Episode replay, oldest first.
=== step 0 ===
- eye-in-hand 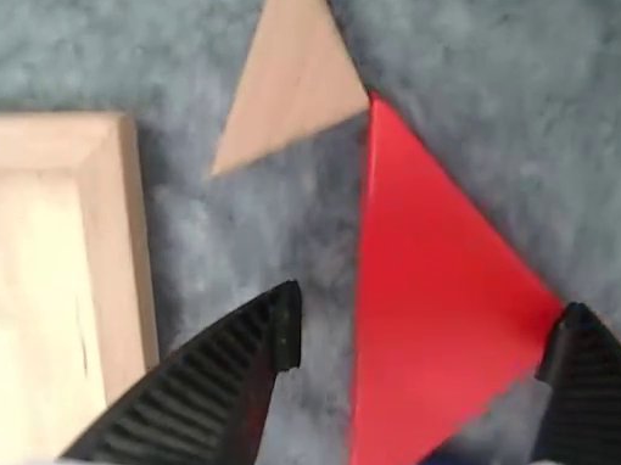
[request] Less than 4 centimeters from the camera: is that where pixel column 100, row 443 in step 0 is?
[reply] No
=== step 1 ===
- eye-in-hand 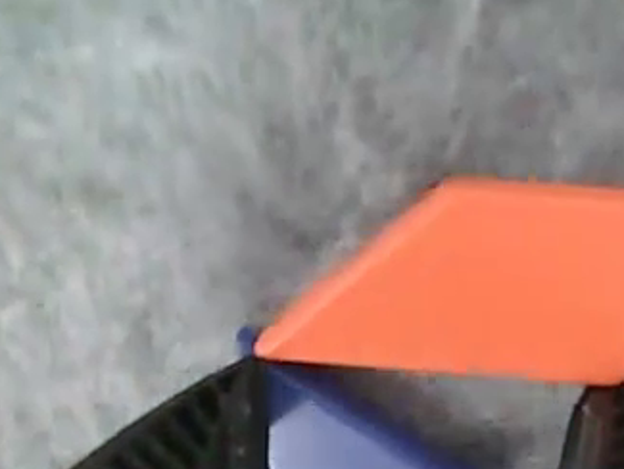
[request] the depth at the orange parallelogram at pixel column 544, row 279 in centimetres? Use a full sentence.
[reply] The distance between the lens and the orange parallelogram at pixel column 544, row 279 is 10.6 centimeters.
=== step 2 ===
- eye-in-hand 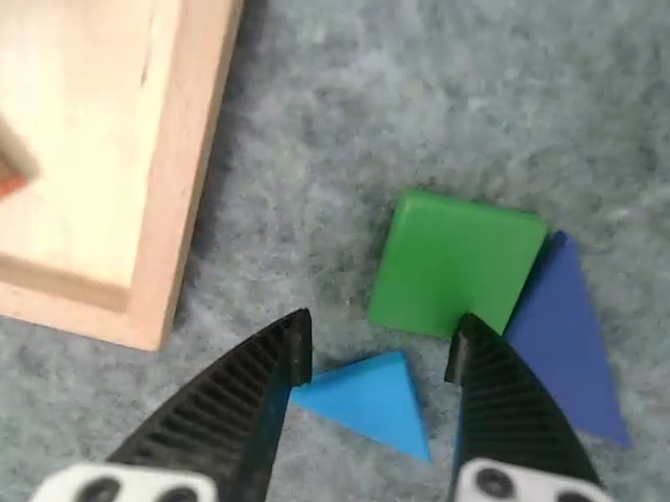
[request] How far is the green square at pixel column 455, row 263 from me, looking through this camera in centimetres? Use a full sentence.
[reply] The green square at pixel column 455, row 263 has a depth from the camera of 11.3 centimeters.
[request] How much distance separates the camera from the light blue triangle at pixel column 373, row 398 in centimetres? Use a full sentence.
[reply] The distance from the camera to the light blue triangle at pixel column 373, row 398 comes out to 13.1 centimeters.
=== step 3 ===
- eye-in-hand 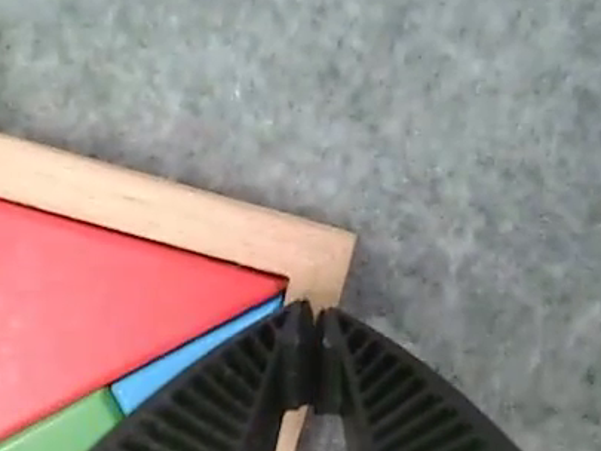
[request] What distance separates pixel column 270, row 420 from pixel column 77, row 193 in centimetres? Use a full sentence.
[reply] Pixel column 77, row 193 lies at a distance from pixel column 270, row 420 of about 5.2 centimeters.
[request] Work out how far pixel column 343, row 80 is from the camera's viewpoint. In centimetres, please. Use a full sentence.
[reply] Along the camera's viewing axis, pixel column 343, row 80 is 12.8 centimeters out.
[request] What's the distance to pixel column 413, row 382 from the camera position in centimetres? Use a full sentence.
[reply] The depth at pixel column 413, row 382 is 10.3 centimeters.
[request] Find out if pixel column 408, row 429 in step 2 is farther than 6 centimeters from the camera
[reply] Yes
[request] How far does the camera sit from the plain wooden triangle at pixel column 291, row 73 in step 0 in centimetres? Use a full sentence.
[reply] From where the picture was taken, the plain wooden triangle at pixel column 291, row 73 in step 0 is about 10.7 centimeters away.
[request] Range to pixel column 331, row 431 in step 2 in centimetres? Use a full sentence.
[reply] The depth at pixel column 331, row 431 in step 2 is 14.7 centimeters.
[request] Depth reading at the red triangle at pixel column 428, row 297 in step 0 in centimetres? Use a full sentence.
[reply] The distance between the lens and the red triangle at pixel column 428, row 297 in step 0 is 11.8 centimeters.
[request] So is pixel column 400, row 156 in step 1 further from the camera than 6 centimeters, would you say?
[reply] Yes
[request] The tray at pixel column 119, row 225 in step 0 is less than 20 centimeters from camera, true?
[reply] Yes
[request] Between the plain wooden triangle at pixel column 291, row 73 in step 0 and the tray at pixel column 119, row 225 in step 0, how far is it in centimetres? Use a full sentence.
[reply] Between the tray at pixel column 119, row 225 in step 0 and the plain wooden triangle at pixel column 291, row 73 in step 0, the distance is 4.7 centimeters.
